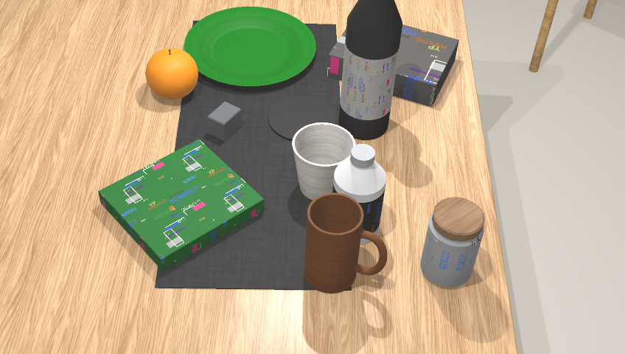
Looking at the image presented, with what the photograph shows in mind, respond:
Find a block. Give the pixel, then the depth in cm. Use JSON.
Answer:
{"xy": [224, 121], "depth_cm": 121.6}

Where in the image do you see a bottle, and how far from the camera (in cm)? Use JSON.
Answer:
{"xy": [362, 184], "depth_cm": 103.8}

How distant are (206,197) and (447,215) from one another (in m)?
0.325

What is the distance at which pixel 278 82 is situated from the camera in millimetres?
1313

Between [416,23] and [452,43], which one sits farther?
[416,23]

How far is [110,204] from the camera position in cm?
110.8

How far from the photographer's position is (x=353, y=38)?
3.728 ft

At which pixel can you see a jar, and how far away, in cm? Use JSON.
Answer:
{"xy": [452, 242], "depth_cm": 100.5}

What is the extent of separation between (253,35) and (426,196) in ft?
1.452

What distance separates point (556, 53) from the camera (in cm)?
266.1

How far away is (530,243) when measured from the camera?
2103 millimetres

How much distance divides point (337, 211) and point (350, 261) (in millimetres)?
65

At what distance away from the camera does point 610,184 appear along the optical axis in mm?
2259

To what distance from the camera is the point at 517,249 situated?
2.086 metres

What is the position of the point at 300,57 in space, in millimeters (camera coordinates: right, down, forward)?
(-20, -195, 1367)

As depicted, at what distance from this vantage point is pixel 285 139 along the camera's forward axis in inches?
49.06

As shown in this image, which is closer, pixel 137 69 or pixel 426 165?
pixel 426 165

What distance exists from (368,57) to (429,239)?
273 mm

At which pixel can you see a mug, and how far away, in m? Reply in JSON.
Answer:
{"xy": [337, 250], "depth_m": 0.992}

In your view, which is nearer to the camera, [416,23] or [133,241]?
[133,241]

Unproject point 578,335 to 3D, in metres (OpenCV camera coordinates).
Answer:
(0.608, 0.361, 1.916)
